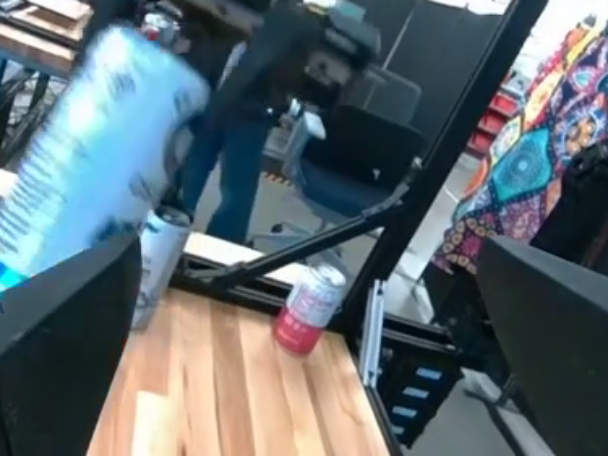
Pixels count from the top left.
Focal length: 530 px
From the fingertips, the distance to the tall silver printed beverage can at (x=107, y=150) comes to 5.0 in.
